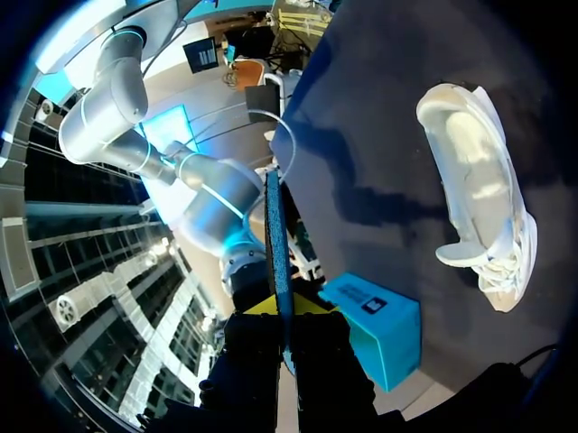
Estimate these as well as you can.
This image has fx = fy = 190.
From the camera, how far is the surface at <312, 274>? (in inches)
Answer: 67.9
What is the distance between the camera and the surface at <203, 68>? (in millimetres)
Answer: 1675
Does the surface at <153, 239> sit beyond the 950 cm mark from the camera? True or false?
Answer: False.
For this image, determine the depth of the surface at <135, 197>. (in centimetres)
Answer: 470.8
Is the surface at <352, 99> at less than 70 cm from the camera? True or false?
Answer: True.
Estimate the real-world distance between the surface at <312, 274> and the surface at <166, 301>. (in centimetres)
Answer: 540.2
